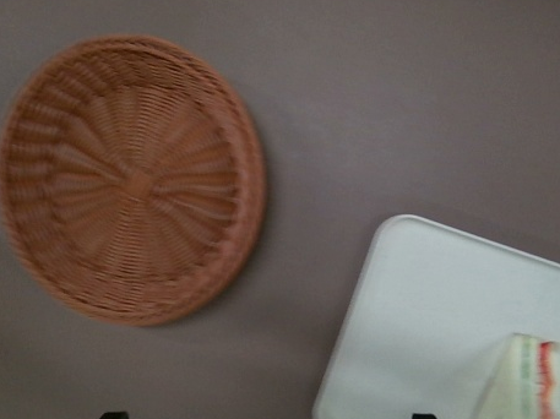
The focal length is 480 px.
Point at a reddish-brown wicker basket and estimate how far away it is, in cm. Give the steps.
Location: (130, 174)
Opposite edges: (130, 37), (130, 324)
Size in pixels = 324 - 37 = 287 px
Actual size ≈ 29.1 cm
Depth = focal length × actual size / size in pixels = 480 × 29.1 / 287 = 48.7 cm
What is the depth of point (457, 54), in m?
0.489
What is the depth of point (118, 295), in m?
0.521
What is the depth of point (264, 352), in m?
0.540
